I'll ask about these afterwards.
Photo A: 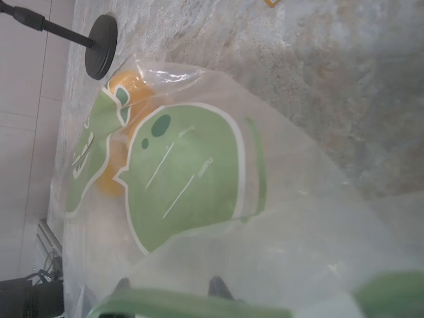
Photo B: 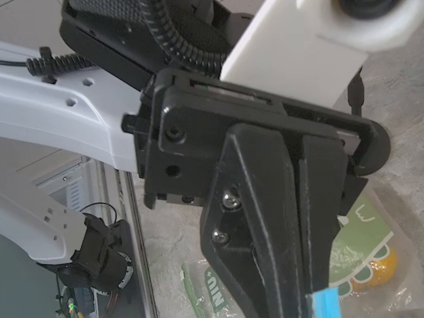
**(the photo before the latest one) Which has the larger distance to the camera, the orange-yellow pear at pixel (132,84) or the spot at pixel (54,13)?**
spot at pixel (54,13)

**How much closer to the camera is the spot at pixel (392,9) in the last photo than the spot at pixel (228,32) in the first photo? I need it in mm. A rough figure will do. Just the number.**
164

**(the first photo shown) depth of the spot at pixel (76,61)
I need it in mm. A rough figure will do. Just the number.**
540

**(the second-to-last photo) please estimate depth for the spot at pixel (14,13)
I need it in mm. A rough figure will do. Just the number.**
315

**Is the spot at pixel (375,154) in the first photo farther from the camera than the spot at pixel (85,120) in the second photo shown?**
no

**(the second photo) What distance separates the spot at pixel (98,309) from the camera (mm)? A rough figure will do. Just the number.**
600

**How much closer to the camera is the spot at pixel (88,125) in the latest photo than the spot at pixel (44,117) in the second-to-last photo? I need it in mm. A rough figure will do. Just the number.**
366

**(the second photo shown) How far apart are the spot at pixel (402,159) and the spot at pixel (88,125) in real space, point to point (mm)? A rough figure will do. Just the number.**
495

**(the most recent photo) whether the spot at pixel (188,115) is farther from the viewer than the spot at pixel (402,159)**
no

